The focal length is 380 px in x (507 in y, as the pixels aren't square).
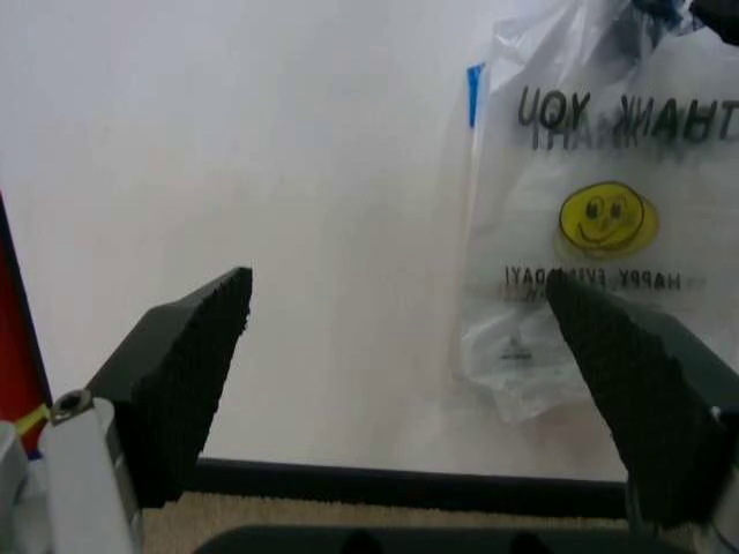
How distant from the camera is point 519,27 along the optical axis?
42.8 centimetres

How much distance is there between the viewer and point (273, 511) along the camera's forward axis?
597mm

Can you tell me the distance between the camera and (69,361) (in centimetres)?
57.9

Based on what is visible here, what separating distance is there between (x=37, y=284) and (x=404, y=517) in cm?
61.4

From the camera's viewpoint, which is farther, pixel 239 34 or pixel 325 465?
pixel 325 465

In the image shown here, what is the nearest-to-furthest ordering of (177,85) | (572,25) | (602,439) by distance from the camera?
(572,25)
(177,85)
(602,439)

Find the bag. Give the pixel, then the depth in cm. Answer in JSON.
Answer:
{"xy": [589, 231], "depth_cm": 43.4}

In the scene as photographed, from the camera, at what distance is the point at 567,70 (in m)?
0.397

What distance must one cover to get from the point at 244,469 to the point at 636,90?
0.654 metres

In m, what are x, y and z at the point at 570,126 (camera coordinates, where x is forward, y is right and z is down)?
(0.409, 0.222, -0.126)

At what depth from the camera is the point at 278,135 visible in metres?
0.474

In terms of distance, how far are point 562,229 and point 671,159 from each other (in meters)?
0.131

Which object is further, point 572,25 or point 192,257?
point 192,257

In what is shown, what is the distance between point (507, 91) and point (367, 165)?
17.4 centimetres

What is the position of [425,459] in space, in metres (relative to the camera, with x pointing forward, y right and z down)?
(0.586, 0.090, 0.212)

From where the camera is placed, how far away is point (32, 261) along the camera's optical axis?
53.9 cm

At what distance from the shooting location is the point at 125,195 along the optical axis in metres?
0.506

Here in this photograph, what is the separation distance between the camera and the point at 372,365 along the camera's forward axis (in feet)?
1.796
